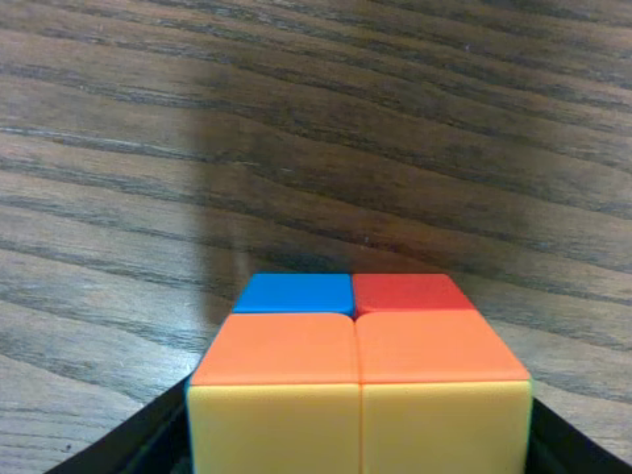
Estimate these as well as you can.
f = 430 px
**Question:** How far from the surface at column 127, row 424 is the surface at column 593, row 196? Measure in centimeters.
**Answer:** 11.0

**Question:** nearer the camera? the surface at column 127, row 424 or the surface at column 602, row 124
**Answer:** surface at column 127, row 424

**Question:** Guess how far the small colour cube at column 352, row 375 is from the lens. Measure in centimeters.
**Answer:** 6.7

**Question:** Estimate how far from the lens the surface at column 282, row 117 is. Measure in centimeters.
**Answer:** 10.0

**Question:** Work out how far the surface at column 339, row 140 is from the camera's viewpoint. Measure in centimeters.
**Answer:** 10.1

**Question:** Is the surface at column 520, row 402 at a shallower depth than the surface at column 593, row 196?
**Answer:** Yes

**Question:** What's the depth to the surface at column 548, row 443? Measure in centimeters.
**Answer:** 6.2

